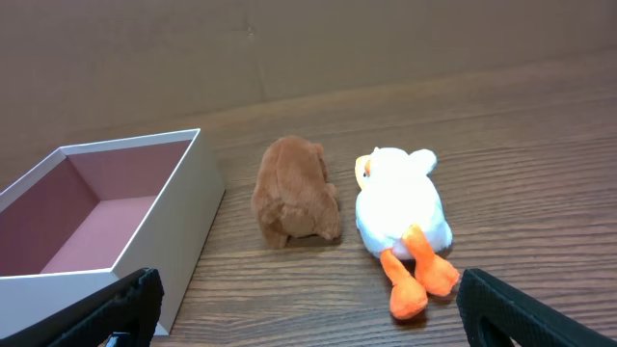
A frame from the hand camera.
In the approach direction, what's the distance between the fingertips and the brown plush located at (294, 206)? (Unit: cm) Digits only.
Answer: 16.9
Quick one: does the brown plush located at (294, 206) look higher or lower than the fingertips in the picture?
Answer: higher
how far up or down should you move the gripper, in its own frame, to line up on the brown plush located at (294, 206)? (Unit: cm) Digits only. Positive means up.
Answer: -7.2
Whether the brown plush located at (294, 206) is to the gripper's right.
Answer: no
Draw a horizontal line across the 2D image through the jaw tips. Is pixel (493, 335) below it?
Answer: yes
